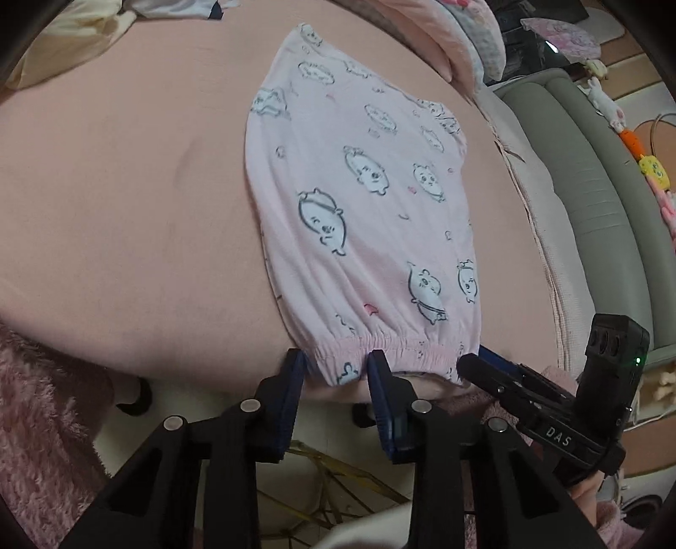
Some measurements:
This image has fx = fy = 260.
Report the point-to-point distance between pixel (217, 331) and pixel (552, 295).
(a) 36 cm
(b) 68 cm
(c) 19 cm
b
Report the point-to-point distance between pixel (273, 416) and pixel (171, 370).
(a) 10 cm
(b) 6 cm
(c) 4 cm
b
Report the point-to-point distance between pixel (396, 146) and pixel (341, 148).
(a) 4 cm
(b) 3 cm
(c) 12 cm
(d) 7 cm
d
How much distance separates the camera from pixel (217, 331)?
(a) 11 cm
(b) 8 cm
(c) 16 cm
a
How far into the scene is pixel (171, 370), counting from the camera?
(a) 10 cm
(b) 6 cm
(c) 3 cm
a
Compare the depth of pixel (341, 148) and pixel (396, 146); which is closer to the camera?
(a) pixel (396, 146)
(b) pixel (341, 148)
b
